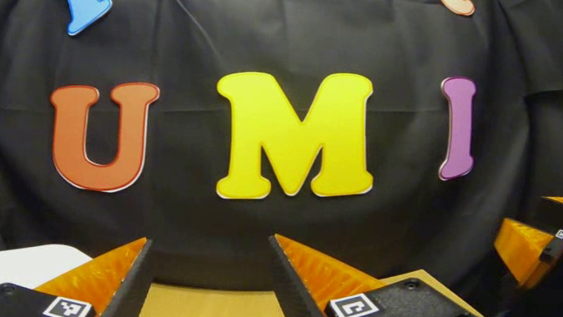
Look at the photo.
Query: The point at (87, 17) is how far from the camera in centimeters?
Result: 50.3 centimetres
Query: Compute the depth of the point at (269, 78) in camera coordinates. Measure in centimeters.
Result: 55.2 centimetres
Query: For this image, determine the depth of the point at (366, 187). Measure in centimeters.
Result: 58.9 centimetres
